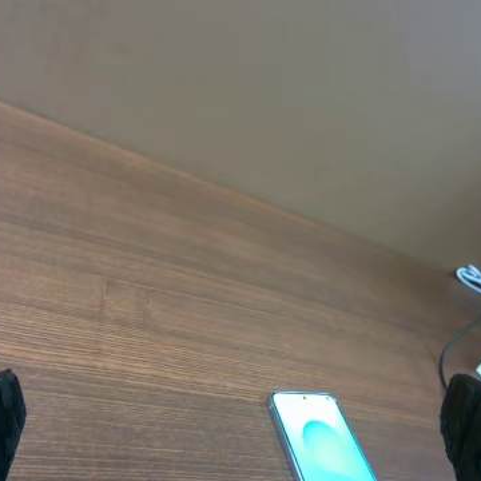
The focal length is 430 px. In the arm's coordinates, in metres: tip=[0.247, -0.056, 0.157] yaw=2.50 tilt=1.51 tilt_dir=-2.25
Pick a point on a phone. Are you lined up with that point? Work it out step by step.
Phone: pixel (326, 458)
Spot straight below the gripper: below the image
Error right in the image ≈ 0.163 m
Error up in the image ≈ 0.132 m
Image right, in the arm's axes = (cos(yaw), sin(yaw)) = (cos(2.50), sin(2.50)) = (-0.801, 0.598)
Image up, in the arm's axes = (-sin(yaw), cos(yaw)) = (-0.598, -0.801)
Move = error right * image right + error up * image up = 0.163 * (-0.801, 0.598) + 0.132 * (-0.598, -0.801) = (-0.209, -0.008) m
Target = tip + move = (0.247, -0.056) + (-0.209, -0.008) = (0.038, -0.064) m
Length of the move = sqrt((-0.209)^2 + (-0.008)^2) = 0.209 m
Lined up (within 0.02 m)? 0.209 >= 0.02, so no
